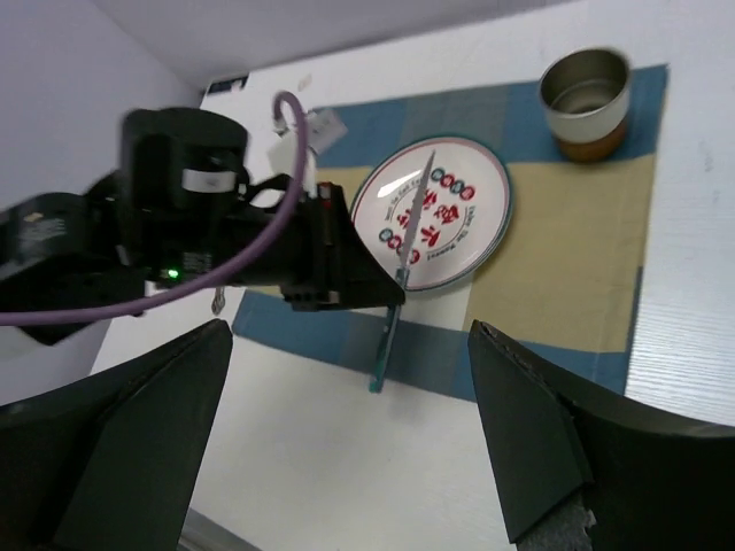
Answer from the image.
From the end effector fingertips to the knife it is 27.9 centimeters.
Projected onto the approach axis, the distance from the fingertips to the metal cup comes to 34.5 centimeters.
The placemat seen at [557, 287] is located 33.7 centimeters from the end effector's fingertips.
